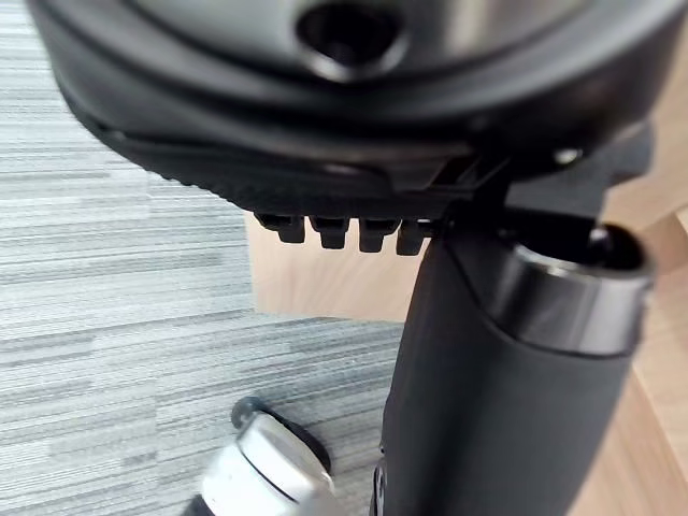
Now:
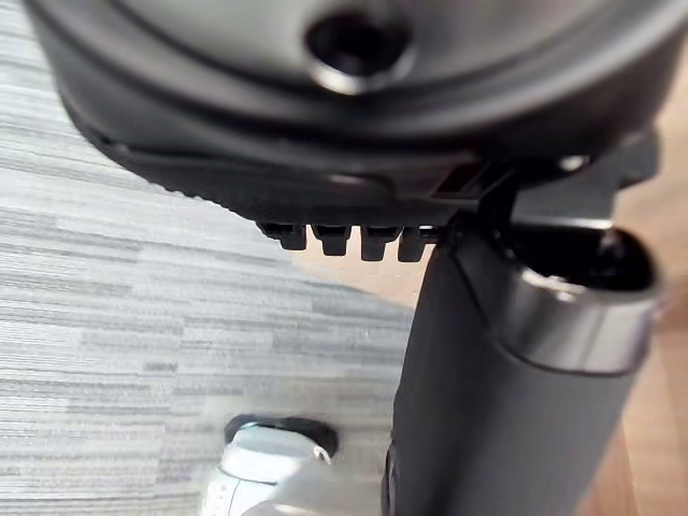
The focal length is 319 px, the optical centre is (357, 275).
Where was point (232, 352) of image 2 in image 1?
[213, 421]
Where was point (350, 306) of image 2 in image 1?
[329, 337]
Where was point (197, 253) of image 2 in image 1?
[153, 326]
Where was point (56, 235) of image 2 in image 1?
[2, 348]
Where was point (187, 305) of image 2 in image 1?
[153, 385]
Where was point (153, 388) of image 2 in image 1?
[135, 484]
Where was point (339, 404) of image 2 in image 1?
[341, 445]
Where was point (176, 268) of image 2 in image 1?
[134, 348]
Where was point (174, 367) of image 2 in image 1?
[153, 455]
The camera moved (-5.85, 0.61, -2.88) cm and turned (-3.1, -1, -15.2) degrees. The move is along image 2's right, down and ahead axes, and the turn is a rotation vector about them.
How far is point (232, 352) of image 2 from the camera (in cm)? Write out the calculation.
Same point in image 1: (213, 421)
Lens distortion: small
With the camera's turn undone = (213, 421) rotated by (3.1, 1, 15.2) degrees = (192, 359)
Shift in x = 192 - 232 = -40 px
Pixels from centre = 192 - 357 = -165 px
Depth = (focal length * move right - pixels from centre * move ahead) / shift = (319 * (-5.85) - (-165) * (-2.88)) / (-40) = (-1866.15 - 475.2) / (-40) = -2341.35 / (-40) = 58.5 cm
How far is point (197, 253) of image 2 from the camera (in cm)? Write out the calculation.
Same point in image 1: (153, 326)
Lens distortion: small
With the camera's turn undone = (153, 326) rotated by (3.1, 1, 15.2) degrees = (157, 255)
Shift in x = 157 - 197 = -40 px
Pixels from centre = 157 - 357 = -200 px
Depth = (focal length * move right - pixels from centre * move ahead) / shift = (319 * (-5.85) - (-200) * (-2.88)) / (-40) = (-1866.15 - 576) / (-40) = -2442.15 / (-40) = 61.1 cm
